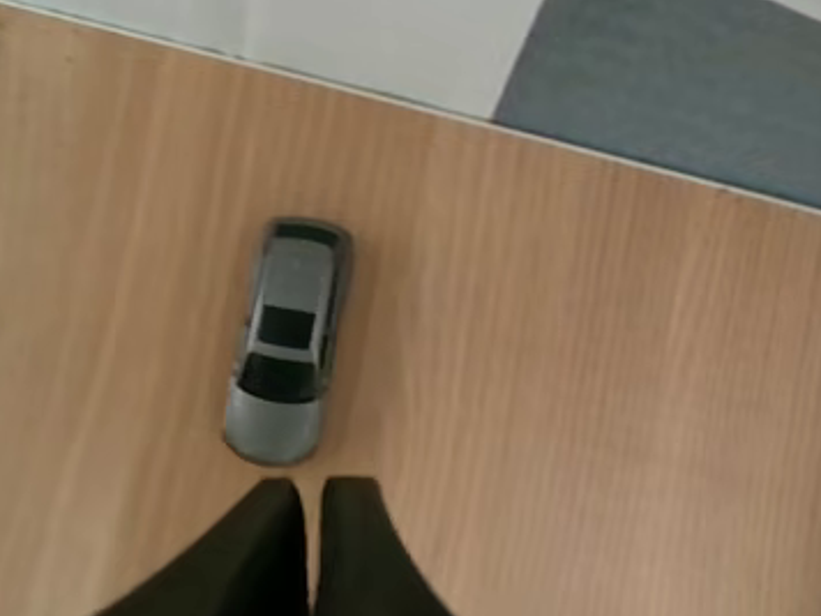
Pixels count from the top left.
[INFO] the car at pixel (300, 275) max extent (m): 0.066
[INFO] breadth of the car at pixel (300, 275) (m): 0.024
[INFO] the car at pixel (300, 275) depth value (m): 0.235
